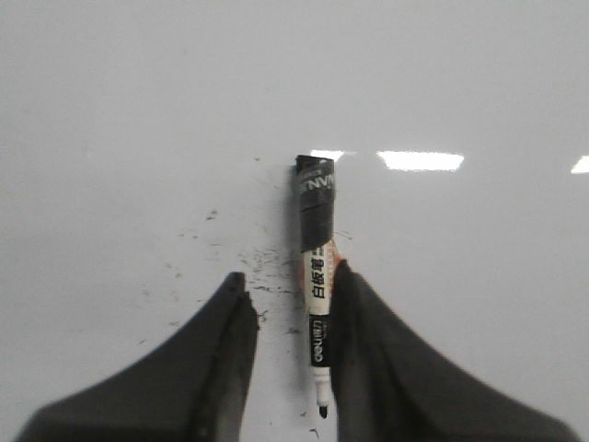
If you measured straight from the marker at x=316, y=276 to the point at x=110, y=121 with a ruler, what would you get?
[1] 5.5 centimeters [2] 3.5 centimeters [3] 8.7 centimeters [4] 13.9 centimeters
[4]
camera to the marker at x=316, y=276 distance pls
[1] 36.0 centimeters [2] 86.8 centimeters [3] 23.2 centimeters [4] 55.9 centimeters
[3]
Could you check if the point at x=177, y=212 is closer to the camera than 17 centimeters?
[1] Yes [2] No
[2]
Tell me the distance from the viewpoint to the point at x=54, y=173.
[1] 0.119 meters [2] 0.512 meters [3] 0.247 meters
[3]
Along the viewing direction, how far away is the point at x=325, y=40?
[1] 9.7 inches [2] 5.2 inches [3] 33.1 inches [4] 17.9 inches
[1]
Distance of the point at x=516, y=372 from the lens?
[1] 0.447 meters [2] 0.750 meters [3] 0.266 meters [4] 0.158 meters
[3]
